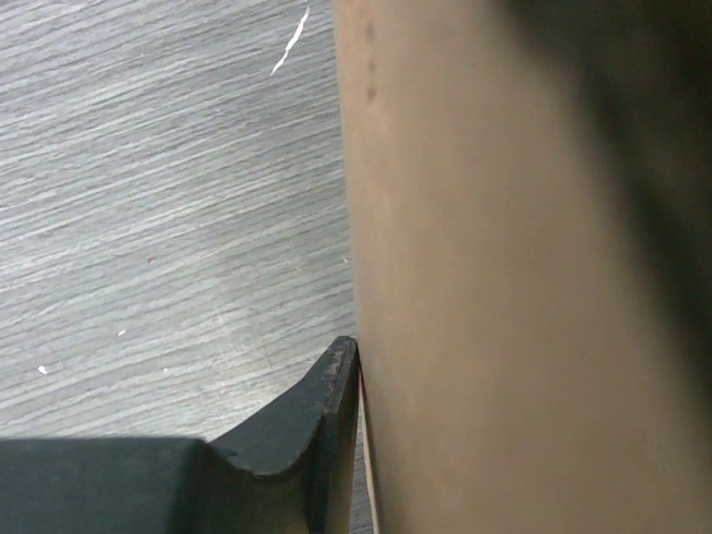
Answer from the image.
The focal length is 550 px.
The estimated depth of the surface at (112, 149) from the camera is 20.6 centimeters.
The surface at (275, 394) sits 21.9 centimeters from the camera.
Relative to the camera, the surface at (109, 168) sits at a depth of 20.7 centimeters.
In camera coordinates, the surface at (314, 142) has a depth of 20.2 centimeters.
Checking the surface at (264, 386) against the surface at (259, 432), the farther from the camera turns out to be the surface at (264, 386).
